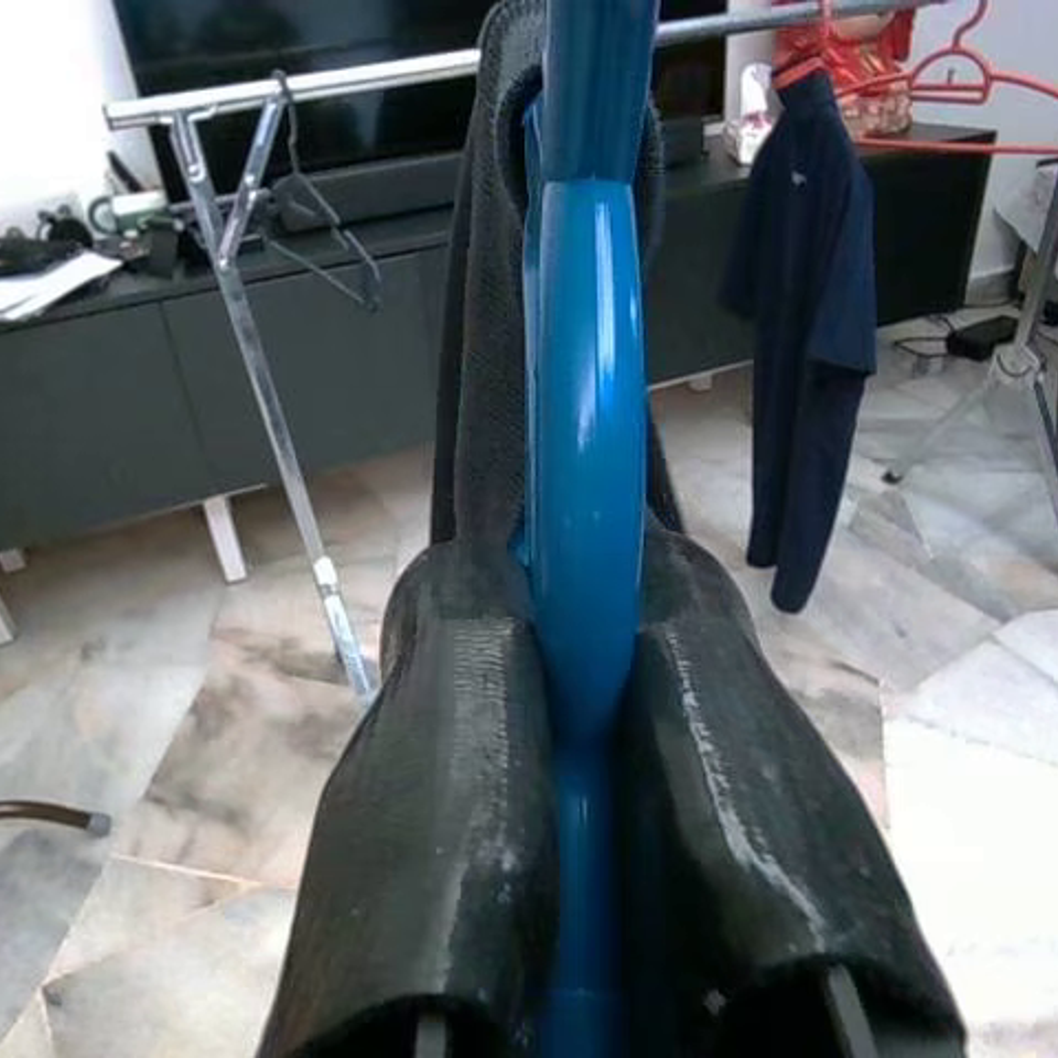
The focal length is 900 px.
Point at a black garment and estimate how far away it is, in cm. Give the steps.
Position in the image: (805, 265)
Edges: (800, 82), (800, 609)
Size in the image = 609 - 82 = 527 px
Real size ~ 60.6 cm
Distance from the camera = focal length * real size / size in the image = 900 * 60.6 / 527 = 103.5 cm
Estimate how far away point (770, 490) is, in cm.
114.9
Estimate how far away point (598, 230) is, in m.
0.076
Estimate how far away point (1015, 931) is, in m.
0.871
